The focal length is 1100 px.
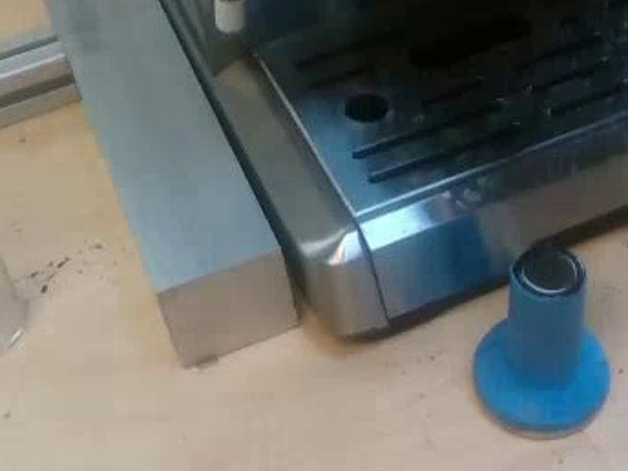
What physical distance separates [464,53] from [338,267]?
0.12m

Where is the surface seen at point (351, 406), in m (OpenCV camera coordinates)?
(0.015, 0.067, 0.435)

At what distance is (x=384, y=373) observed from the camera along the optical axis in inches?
17.44

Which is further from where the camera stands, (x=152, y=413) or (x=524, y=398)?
(x=152, y=413)

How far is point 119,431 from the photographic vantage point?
441 millimetres

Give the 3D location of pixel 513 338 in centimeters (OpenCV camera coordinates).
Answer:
(7.2, 3.7, 39.9)

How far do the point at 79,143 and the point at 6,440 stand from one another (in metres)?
0.17

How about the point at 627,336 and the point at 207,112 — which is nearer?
the point at 627,336

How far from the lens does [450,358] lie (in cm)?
44.4

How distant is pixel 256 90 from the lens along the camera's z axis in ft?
1.59

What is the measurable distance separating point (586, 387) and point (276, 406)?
4.71 inches

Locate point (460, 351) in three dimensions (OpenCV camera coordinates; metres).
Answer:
(0.059, 0.047, 0.445)

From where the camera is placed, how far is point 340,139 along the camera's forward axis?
45.2cm

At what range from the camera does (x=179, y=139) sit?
474 mm

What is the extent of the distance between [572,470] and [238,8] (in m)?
0.23

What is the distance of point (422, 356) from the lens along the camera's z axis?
44.6cm

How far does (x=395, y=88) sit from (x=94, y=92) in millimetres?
138

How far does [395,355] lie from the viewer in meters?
0.45

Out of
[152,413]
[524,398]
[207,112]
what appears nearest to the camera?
[524,398]

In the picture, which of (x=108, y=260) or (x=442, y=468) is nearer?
(x=442, y=468)

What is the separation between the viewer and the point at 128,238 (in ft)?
1.67

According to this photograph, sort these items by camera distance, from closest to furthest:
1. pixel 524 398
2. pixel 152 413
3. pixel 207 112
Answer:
1. pixel 524 398
2. pixel 152 413
3. pixel 207 112

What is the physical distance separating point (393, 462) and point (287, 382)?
5.7cm
